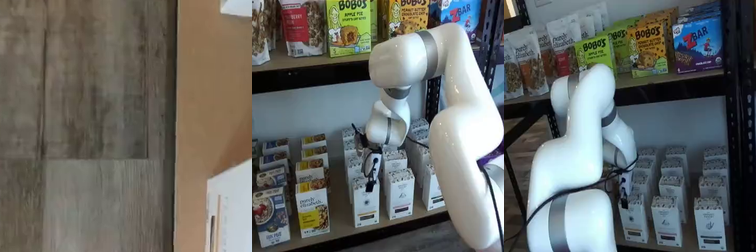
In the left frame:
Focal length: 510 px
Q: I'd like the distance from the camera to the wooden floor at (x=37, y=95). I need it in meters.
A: 0.443 m from the camera.
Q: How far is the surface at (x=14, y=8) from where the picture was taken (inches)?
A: Maybe 18.0 in.
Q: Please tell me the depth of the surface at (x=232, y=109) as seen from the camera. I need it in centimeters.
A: Somewhere near 36.7 cm.
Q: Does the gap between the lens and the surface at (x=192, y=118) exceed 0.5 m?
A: No
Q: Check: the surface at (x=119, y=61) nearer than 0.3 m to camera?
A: No
